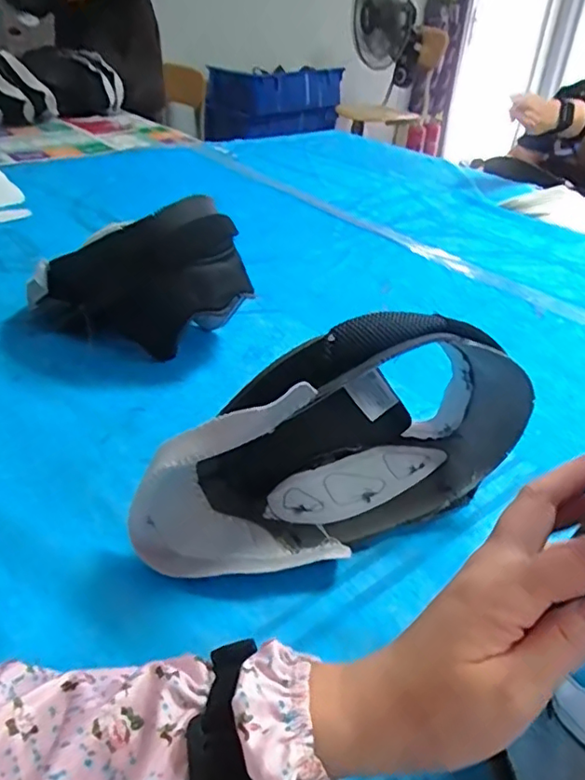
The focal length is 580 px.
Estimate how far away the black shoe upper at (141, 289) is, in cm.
59.7
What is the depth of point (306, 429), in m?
0.358
